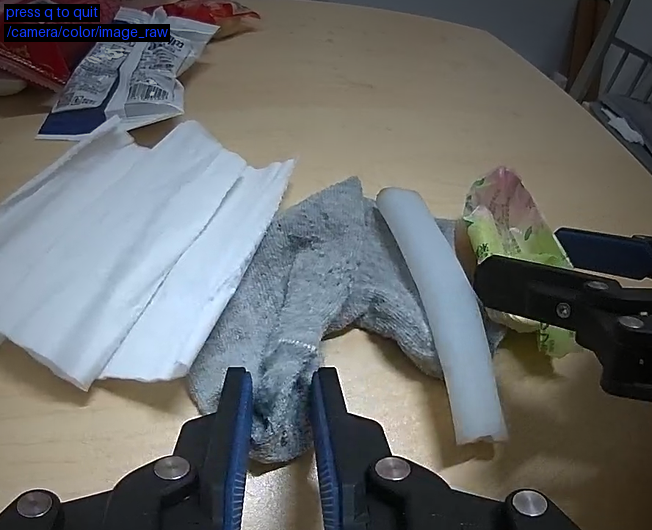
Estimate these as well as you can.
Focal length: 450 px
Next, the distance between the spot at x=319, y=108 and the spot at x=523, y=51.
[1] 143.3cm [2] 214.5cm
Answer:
2
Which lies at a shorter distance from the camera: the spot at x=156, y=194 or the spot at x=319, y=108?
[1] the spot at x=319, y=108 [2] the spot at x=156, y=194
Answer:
2
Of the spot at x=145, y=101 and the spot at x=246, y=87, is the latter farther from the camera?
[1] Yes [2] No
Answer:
1
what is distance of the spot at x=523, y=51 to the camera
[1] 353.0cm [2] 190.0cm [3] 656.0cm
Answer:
2
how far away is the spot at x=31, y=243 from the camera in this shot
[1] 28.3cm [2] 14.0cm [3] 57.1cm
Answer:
2
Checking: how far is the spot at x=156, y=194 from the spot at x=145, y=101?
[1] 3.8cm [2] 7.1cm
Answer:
2
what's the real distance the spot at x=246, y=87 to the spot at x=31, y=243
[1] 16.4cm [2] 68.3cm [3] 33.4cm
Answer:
1
